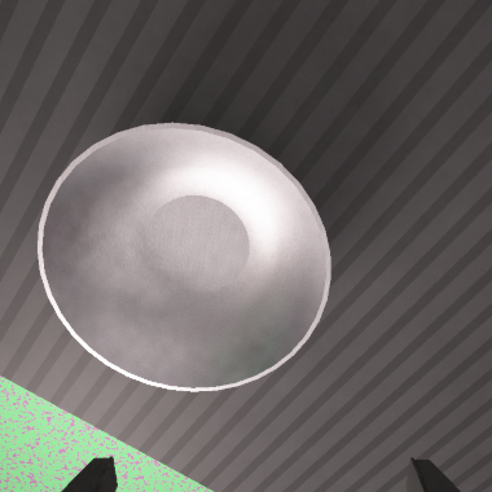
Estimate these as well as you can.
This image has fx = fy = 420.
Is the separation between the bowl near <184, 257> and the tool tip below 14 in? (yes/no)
yes
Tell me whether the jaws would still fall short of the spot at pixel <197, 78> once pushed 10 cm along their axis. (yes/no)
yes
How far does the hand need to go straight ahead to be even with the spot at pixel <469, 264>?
195 mm
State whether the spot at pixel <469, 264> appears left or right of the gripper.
right
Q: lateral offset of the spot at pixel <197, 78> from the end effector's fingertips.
left: 43 mm
